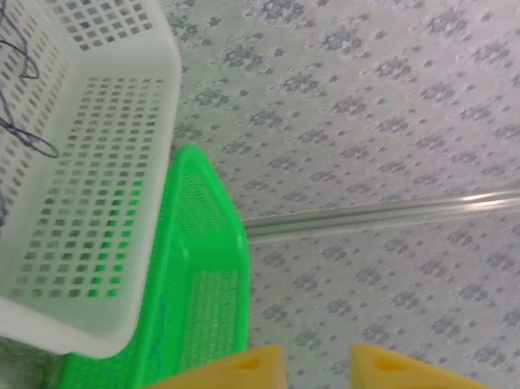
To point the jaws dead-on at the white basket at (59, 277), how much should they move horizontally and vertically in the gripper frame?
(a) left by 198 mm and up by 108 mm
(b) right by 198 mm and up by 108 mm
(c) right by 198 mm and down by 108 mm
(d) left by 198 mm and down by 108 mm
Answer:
(d) left by 198 mm and down by 108 mm
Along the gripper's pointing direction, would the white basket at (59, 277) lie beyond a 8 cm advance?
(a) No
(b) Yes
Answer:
(b) Yes
